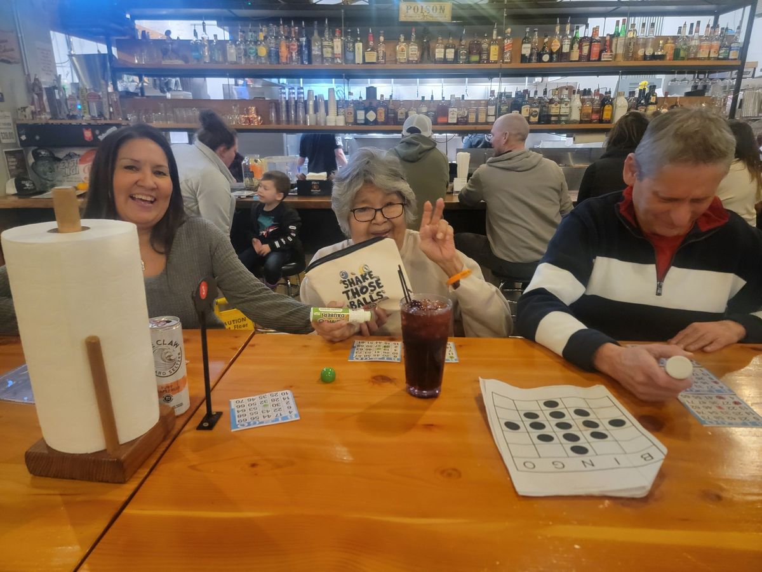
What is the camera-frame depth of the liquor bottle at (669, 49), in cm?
448.4
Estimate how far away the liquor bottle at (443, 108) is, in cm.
475.8
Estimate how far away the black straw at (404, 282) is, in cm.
118.2
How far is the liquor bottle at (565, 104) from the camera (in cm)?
464.8
